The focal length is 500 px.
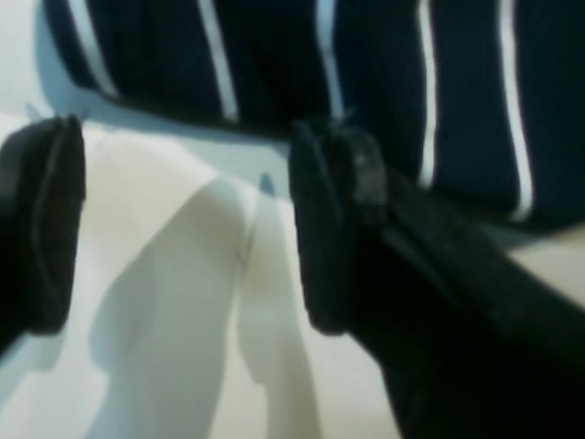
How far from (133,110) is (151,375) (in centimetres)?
6.7

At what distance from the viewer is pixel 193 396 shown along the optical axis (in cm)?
12.7

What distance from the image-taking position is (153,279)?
0.125 meters

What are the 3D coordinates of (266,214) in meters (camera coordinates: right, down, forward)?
(-0.007, -0.001, 0.136)

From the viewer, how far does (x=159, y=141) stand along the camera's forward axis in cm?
12.6

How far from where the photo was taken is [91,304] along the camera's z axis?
11.9 centimetres

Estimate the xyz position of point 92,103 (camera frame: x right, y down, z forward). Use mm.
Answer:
(-51, -30, 120)

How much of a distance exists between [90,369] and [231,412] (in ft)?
0.123

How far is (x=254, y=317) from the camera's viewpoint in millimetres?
133

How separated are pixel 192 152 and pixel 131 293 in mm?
40

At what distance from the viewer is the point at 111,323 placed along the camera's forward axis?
0.120 metres

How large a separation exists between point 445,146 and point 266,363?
7.6 centimetres

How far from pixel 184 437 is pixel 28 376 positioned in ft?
0.136

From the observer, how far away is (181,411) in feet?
0.412

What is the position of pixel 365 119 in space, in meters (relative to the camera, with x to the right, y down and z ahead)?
(0.019, -0.027, 0.139)

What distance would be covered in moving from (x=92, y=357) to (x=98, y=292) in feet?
0.052

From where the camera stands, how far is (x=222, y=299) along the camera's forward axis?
130 mm

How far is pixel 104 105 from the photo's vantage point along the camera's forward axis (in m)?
0.121
